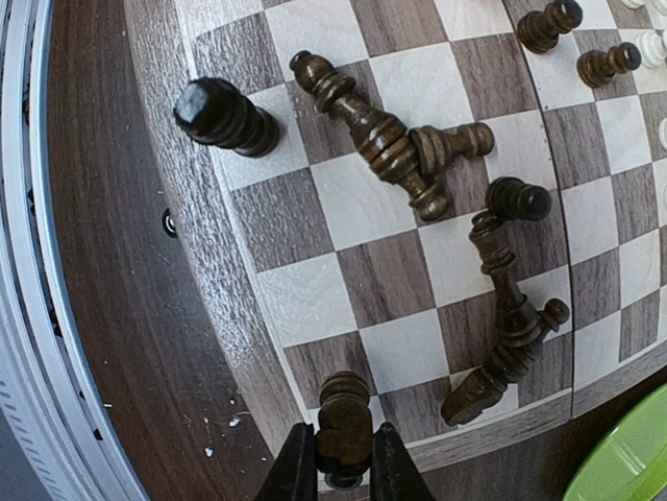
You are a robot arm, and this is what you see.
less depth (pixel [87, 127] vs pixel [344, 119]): pixel [344, 119]
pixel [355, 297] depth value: 126 millimeters
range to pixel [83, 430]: 175 millimeters
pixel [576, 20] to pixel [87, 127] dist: 210 millimeters
